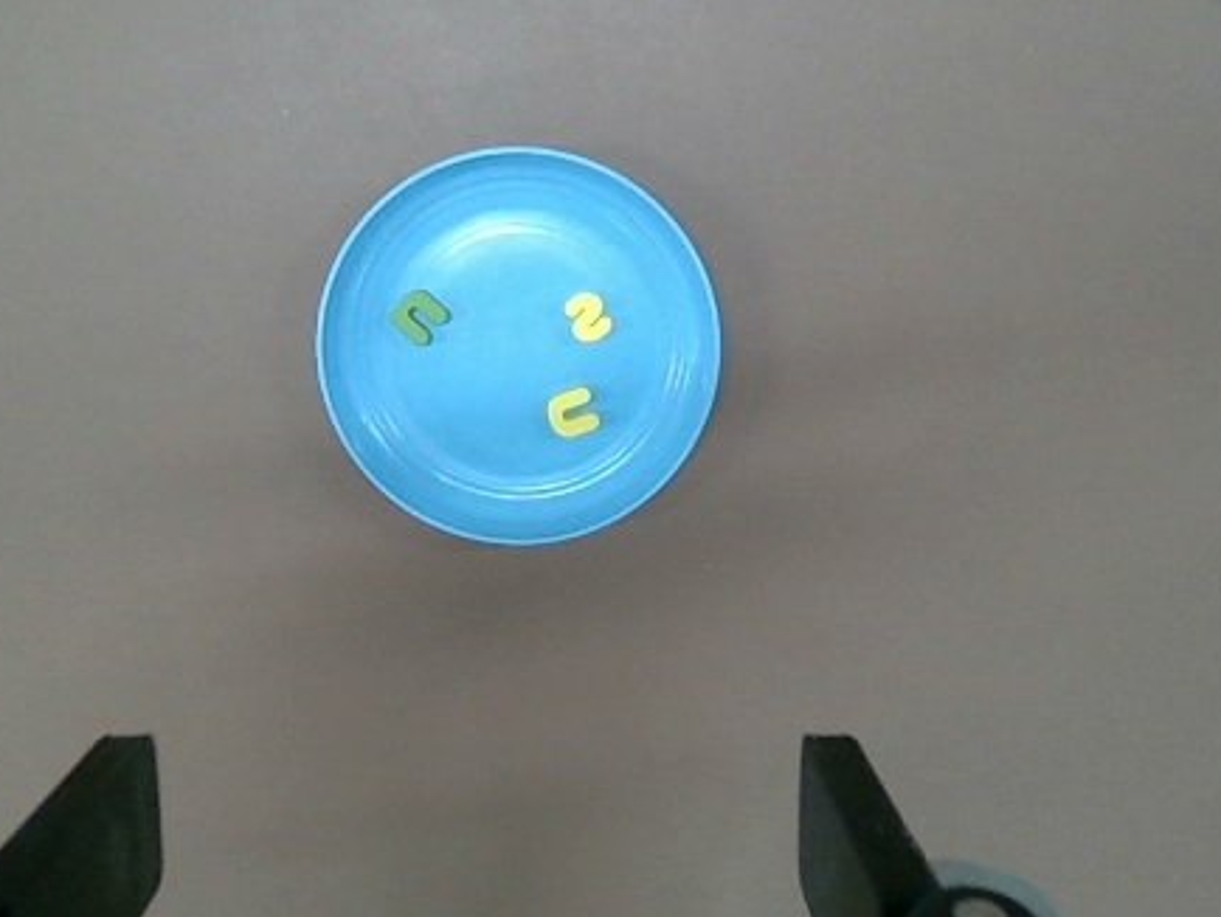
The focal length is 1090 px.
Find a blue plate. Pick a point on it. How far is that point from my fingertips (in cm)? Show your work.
Where the fingertips would meet: at (483, 759), depth ≈ 16.4 cm
Blue plate: at (488, 462), depth ≈ 55.9 cm
Ahead = object depth − fingertip depth = 55.9 − 16.4 = 39.5 cm
Right of the fingertips ≈ -2.2 cm
Down from the fingertips ≈ -0.3 cm
Straight-line distance = √(ahead² + right² + down²) = √(39.5² + (-2.2)² + (-0.3)²) = 39.6 cm
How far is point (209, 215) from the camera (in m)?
0.55
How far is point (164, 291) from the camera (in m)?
0.55
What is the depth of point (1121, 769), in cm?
60.0
